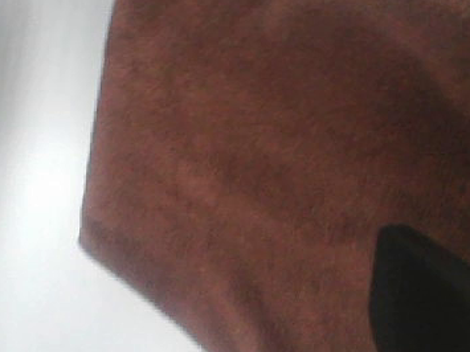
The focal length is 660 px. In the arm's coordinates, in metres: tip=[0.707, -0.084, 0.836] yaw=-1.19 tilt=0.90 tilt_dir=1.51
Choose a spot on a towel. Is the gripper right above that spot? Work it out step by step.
Towel: pixel (313, 199)
Where the gripper would land: (326, 239)
Gap right in the image ≈ -0.004 m
Gap up in the image ≈ 0.009 m
Image right, in the arm's axes = (cos(yaw), sin(yaw)) = (cos(-1.19), sin(-1.19)) = (0.372, -0.928)
Image up, in the arm's axes = (-sin(yaw), cos(yaw)) = (0.928, 0.372)
Move = gap right * image right + gap up * image up = -0.004 * (0.372, -0.928) + 0.009 * (0.928, 0.372) = (0.007, 0.007) m
New position = tip + move = (0.707, -0.084) + (0.007, 0.007) = (0.714, -0.077) m
Length of the move = sqrt(0.007^2 + 0.007^2) = 0.010 m
Lined up (within 0.02 m)? 0.010 < 0.02, so yes
